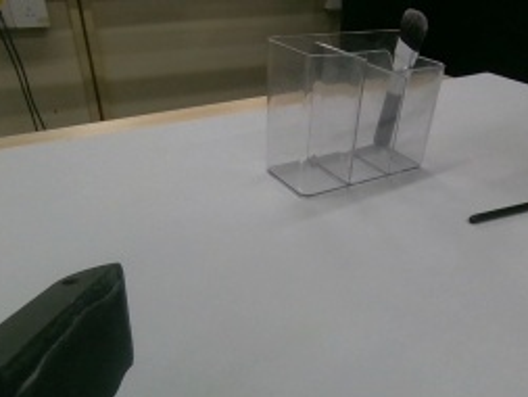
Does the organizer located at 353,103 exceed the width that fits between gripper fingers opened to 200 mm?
No.
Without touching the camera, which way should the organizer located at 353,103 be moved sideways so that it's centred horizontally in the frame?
Left.
